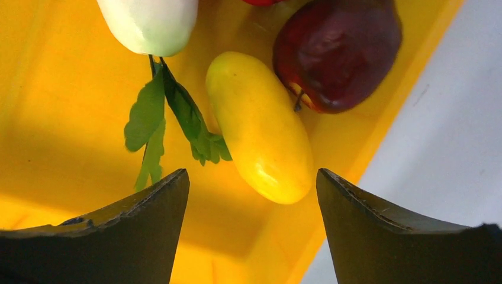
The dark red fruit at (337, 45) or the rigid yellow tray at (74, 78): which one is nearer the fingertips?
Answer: dark red fruit
